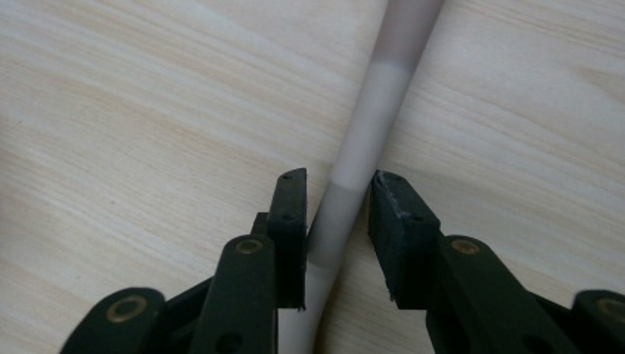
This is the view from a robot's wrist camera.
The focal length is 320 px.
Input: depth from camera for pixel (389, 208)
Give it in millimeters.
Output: 78
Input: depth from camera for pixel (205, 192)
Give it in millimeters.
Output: 125
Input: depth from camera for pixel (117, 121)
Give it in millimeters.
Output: 131
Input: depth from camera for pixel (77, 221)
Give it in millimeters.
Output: 132
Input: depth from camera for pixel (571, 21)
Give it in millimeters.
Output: 110
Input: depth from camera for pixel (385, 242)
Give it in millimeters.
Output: 82
